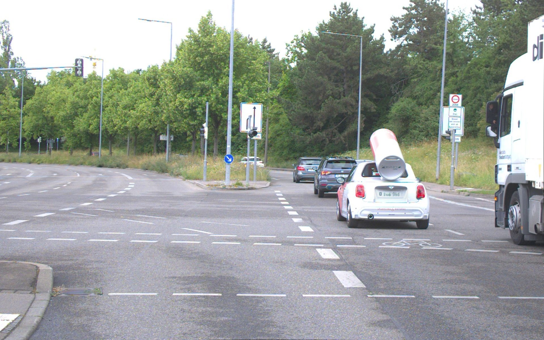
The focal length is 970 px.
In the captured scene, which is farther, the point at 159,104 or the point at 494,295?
the point at 159,104

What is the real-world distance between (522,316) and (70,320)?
13.9 ft

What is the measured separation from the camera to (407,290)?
10775 mm

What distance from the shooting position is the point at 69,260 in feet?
43.1

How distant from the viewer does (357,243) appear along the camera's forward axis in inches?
658

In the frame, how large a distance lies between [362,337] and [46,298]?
3602mm

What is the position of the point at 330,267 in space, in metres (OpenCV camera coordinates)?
(0.80, 1.34, 12.92)

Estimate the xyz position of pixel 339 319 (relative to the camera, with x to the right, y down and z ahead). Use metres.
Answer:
(0.63, 1.39, 8.90)

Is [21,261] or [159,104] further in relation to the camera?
[159,104]

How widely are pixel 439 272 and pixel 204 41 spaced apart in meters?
51.6

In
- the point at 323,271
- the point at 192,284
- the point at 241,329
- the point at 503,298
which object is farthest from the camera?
the point at 323,271

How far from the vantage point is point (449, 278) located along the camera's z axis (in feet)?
39.2

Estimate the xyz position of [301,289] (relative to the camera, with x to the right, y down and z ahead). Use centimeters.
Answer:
(35, 136, 1079)

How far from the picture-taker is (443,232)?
776 inches

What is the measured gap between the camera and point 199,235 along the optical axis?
18.0 meters

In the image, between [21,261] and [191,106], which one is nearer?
[21,261]

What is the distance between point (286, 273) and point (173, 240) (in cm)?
488

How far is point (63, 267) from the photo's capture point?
1235cm

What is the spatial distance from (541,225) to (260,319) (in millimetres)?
8065

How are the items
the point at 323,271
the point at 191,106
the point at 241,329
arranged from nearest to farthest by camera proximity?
the point at 241,329, the point at 323,271, the point at 191,106

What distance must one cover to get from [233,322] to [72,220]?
1397 centimetres

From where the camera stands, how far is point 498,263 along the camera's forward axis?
13719 mm

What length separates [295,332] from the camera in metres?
8.24
